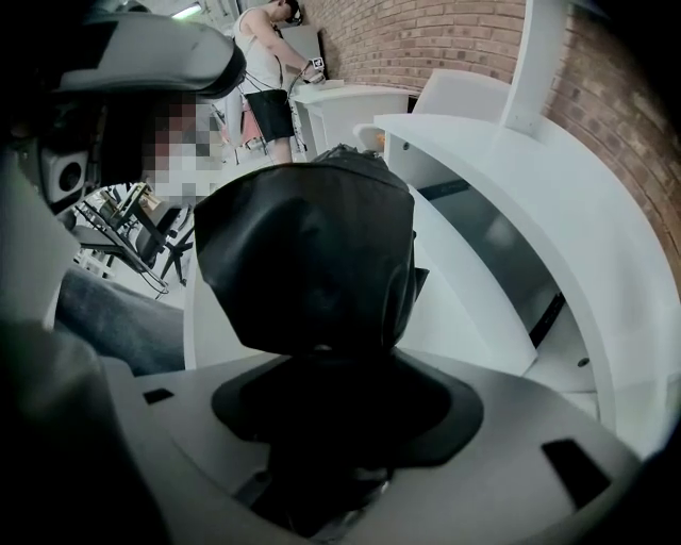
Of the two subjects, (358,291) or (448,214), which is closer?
(358,291)

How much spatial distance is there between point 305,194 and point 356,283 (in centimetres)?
4.7

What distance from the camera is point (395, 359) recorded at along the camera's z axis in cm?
8.5

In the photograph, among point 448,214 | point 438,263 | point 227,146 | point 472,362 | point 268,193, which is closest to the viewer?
point 268,193

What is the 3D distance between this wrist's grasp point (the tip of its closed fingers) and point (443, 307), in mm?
215

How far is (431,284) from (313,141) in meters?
1.62

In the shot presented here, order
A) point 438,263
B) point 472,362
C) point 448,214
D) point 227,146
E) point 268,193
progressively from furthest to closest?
point 227,146, point 448,214, point 438,263, point 472,362, point 268,193

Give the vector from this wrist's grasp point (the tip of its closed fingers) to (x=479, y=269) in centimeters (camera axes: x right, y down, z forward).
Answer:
(19.4, -5.6, 7.6)

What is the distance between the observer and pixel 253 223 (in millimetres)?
62

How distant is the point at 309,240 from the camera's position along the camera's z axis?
0.07 m

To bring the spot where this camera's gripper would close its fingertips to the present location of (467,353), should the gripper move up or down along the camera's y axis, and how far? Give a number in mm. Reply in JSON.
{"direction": "down", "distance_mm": 74}

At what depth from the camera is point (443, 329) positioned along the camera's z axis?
22.2cm

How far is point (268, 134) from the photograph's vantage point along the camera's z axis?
911 millimetres

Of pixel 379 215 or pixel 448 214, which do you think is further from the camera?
pixel 448 214

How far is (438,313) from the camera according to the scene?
234 millimetres

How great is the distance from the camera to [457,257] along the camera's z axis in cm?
21.7

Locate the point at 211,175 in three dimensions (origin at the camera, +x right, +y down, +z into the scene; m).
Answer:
(-2.576, -1.895, 2.364)

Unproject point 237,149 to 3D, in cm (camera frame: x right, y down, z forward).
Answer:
(-230.6, -268.8, 267.7)

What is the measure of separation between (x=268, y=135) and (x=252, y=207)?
1.39 m

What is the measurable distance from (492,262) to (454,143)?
260mm

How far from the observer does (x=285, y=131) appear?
0.93 m

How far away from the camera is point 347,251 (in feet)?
0.24

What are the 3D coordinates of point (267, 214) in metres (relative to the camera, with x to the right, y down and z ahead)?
(-0.031, -0.024, 0.061)

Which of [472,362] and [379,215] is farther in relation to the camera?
[472,362]

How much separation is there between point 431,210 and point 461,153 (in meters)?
0.14

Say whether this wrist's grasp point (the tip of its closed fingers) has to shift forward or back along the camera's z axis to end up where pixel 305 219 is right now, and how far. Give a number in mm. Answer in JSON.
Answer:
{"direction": "back", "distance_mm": 39}
